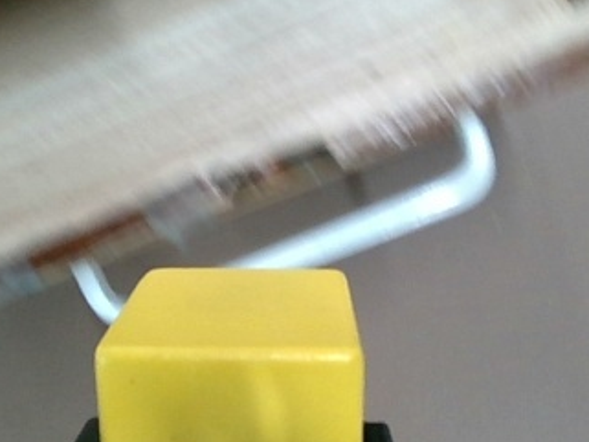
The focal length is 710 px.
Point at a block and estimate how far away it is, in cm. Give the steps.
Pixel: (228, 420)
Opposite edges: (100, 426), (364, 423)
Size in the image = √((364 - 100)² + (426 - 423)²) = 264 px
Actual size ≈ 5.0 cm
Depth = focal length · actual size / size in the image = 710 · 5.0 / 264 = 13.4 cm
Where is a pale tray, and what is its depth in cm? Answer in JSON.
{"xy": [213, 65], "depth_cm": 29.7}
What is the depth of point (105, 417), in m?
0.13
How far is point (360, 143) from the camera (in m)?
0.25
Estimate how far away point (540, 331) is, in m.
0.43
